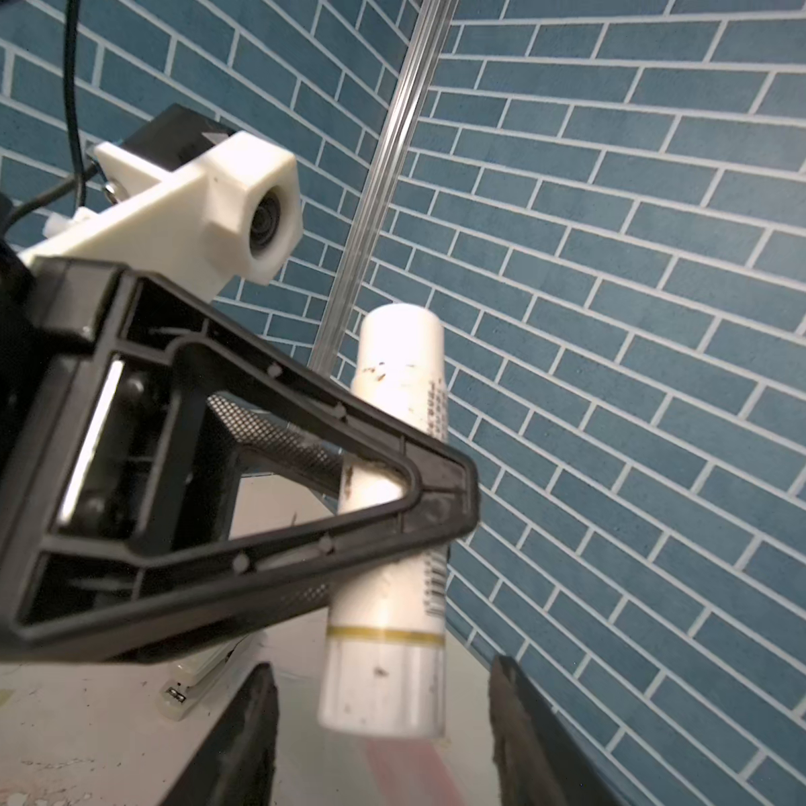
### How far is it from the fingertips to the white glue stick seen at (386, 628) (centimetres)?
1.8 cm

